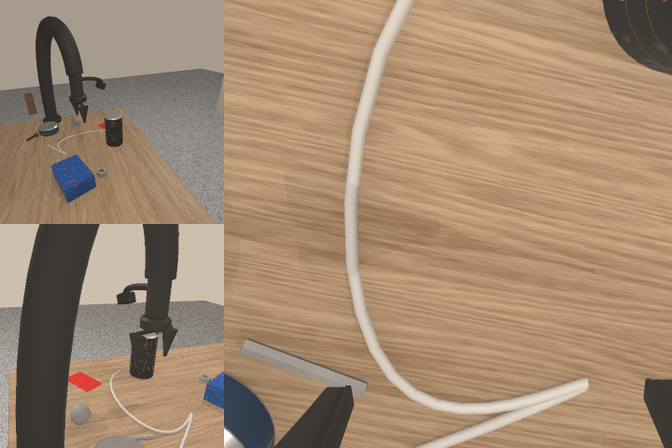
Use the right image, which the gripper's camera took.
Q: how much left or right till im lined up with the driver bit
A: left by 3.7 in
Q: remaining TCP advance to the driver bit?
A: 3.8 in
